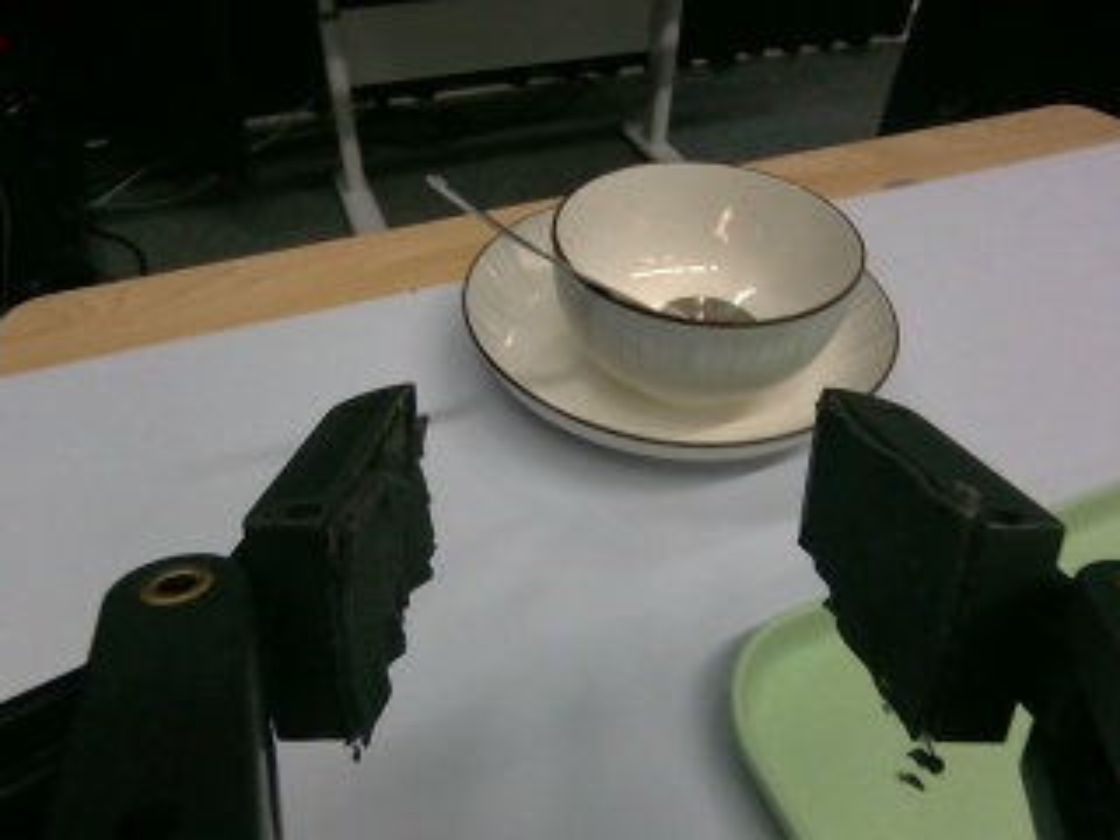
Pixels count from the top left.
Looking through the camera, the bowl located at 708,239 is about 32.6 cm away.
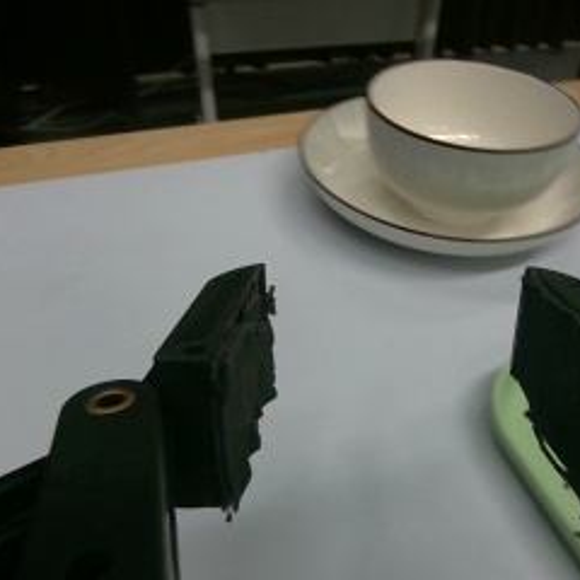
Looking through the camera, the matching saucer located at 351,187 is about 32.9 cm away.
